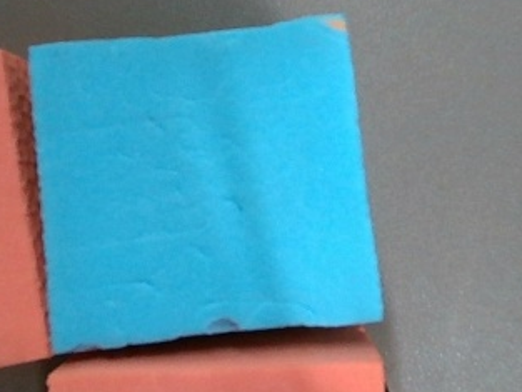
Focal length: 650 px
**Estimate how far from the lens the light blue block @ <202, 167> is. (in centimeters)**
12.0

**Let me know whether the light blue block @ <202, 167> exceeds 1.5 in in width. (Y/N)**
Y

